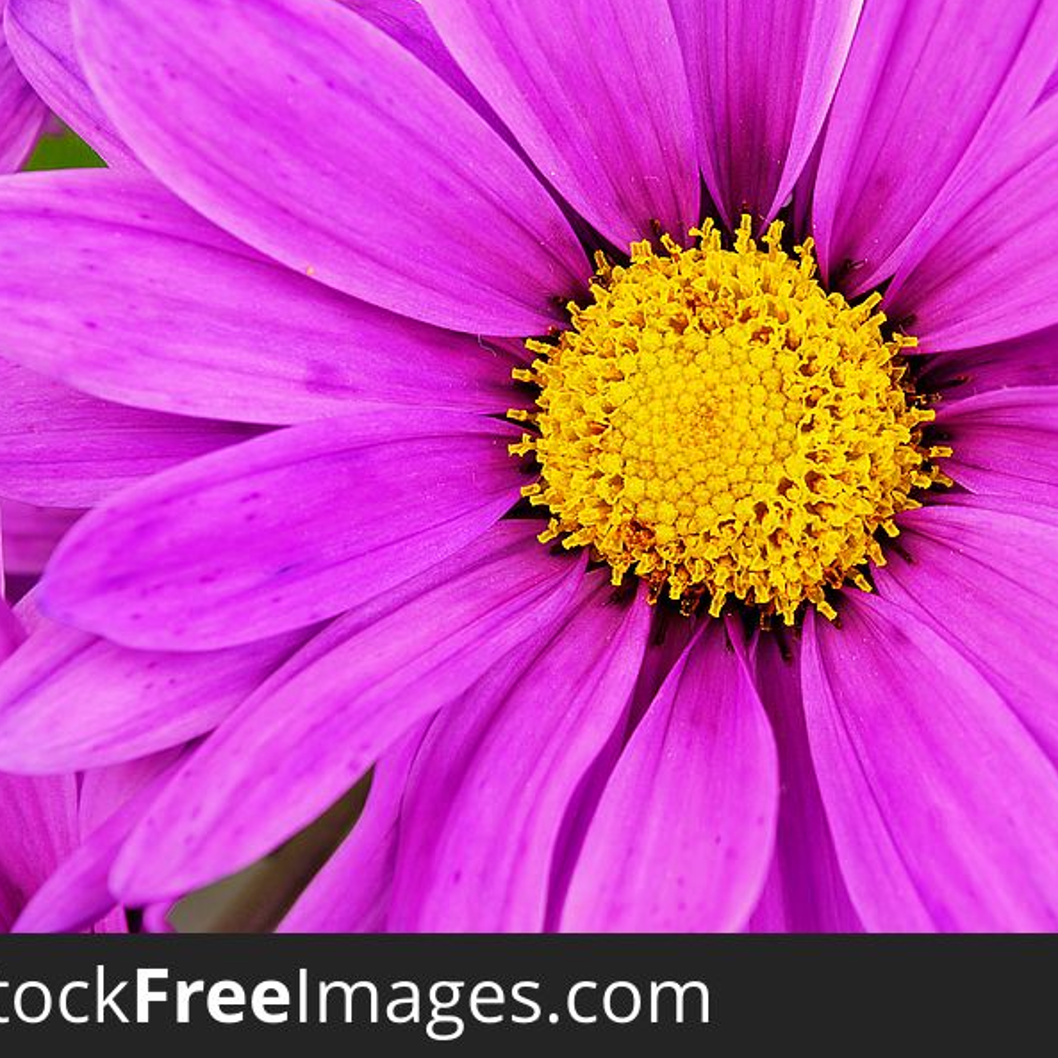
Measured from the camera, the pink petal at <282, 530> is 9 cm away.
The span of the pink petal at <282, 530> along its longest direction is 2 cm.
